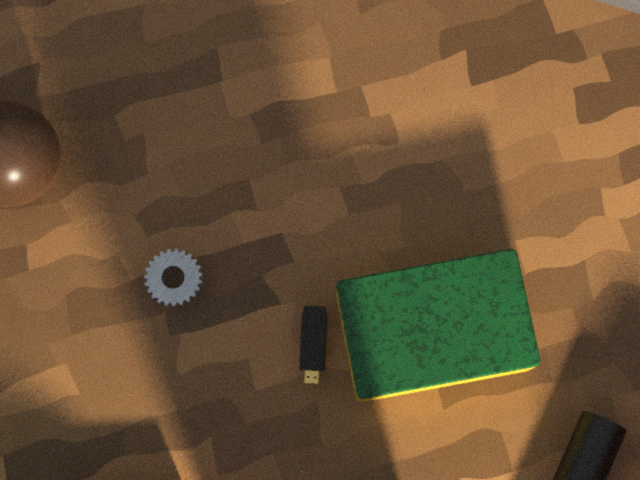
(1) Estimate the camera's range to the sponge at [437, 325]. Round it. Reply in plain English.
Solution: The camera depth at the sponge at [437, 325] is 63 cm.
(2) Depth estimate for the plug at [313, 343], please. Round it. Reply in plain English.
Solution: Measured from the camera, the plug at [313, 343] is 65 cm away.
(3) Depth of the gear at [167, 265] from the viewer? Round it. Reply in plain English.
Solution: The range from the camera to the gear at [167, 265] is 66 cm.
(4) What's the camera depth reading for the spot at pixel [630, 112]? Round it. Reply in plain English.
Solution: The camera is separated from the spot at pixel [630, 112] by 69 cm.
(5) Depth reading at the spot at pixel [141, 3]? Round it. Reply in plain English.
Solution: In camera coordinates, the spot at pixel [141, 3] has a depth of 70 cm.
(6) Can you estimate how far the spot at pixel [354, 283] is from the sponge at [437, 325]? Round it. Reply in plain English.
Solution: The distance of the sponge at [437, 325] from the spot at pixel [354, 283] is about 5 cm.
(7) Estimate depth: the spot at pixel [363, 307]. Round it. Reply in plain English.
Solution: The distance between the lens and the spot at pixel [363, 307] is 63 cm.
